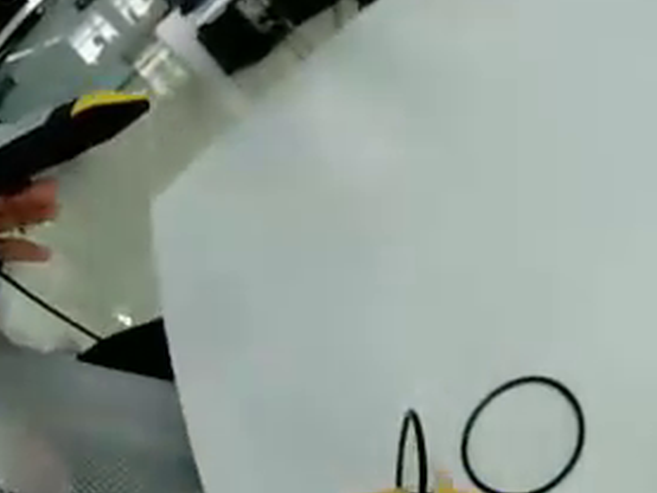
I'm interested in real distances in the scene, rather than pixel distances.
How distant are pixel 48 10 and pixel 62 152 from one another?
213.13 inches

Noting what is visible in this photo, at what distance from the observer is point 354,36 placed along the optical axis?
48.4 centimetres

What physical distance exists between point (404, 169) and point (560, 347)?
15.0cm

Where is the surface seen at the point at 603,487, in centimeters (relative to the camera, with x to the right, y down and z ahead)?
(8.0, 7.4, 12.2)

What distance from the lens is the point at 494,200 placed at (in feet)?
0.73

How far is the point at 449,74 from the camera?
12.69 inches

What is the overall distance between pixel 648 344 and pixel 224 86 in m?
3.96

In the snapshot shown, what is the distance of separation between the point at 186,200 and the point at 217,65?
3.67 metres

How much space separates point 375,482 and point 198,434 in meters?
0.12

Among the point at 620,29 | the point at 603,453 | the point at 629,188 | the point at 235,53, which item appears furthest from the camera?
the point at 235,53

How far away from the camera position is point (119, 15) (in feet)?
14.71

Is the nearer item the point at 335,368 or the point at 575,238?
the point at 575,238

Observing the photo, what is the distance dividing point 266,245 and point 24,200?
16.3cm

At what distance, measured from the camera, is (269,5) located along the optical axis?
367.5cm

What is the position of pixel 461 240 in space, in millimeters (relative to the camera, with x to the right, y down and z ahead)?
(60, -3, 222)

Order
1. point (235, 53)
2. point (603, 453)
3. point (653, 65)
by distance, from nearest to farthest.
point (603, 453)
point (653, 65)
point (235, 53)

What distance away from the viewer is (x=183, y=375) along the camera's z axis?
0.965ft

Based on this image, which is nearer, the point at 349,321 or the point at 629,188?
the point at 629,188

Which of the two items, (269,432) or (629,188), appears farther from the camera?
(269,432)

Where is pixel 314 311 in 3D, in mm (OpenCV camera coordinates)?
(-8, 33, 254)

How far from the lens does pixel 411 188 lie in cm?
26.7

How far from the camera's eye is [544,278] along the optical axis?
18.2 centimetres

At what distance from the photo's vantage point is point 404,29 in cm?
42.4
